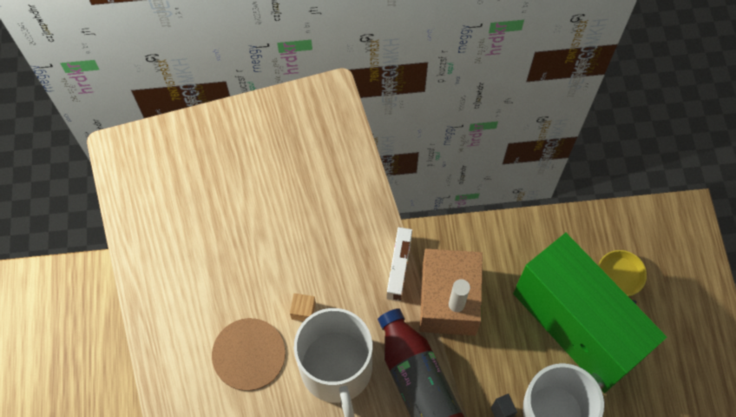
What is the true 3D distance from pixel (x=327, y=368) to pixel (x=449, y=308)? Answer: 162 mm.
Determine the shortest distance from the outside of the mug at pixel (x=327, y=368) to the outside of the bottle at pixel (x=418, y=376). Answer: 14 mm.
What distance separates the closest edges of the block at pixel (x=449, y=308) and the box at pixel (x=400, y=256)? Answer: 19 mm.
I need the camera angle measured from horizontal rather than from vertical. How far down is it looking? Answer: 67 degrees.
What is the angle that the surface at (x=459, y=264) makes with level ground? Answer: 0 degrees.
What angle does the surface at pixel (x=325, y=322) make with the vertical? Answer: 0 degrees.
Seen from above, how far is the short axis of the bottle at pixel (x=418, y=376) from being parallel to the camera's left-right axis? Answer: 24 degrees.
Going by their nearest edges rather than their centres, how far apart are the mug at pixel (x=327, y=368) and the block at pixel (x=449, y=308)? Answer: 65 mm.
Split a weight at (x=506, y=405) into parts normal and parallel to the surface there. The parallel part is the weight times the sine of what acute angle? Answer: 1 degree.
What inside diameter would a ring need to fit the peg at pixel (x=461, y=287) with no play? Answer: 18 mm.
